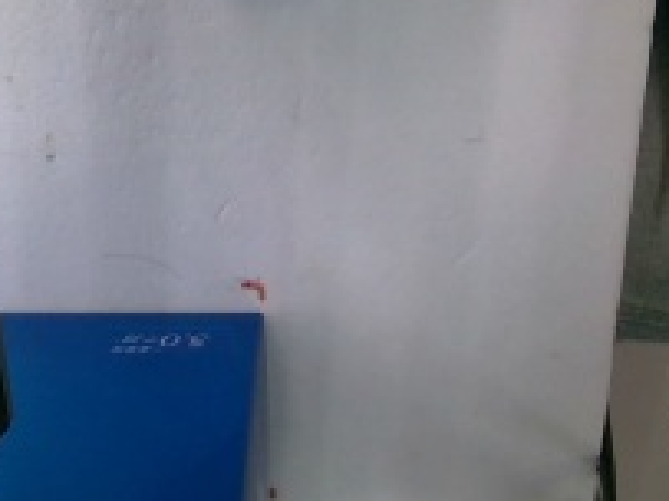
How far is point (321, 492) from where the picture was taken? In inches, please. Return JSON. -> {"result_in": 12.3}
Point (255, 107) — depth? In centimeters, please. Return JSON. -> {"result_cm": 26.4}
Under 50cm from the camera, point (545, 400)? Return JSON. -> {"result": true}
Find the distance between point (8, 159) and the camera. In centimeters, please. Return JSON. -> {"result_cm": 26.4}
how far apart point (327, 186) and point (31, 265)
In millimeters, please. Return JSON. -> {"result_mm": 122}
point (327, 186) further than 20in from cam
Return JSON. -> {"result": false}
